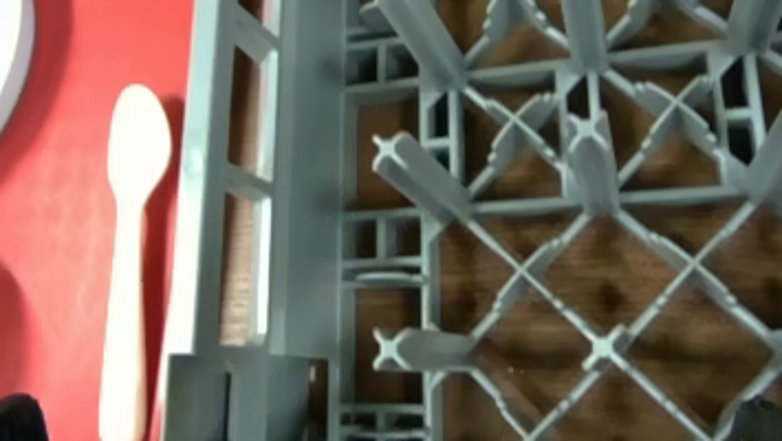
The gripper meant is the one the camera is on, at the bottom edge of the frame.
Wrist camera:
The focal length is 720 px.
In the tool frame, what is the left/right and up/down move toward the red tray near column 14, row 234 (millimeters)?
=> Move 185 mm to the left and 103 mm down.
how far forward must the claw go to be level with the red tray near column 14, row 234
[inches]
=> Roughly 9.1 in ahead of the tips.
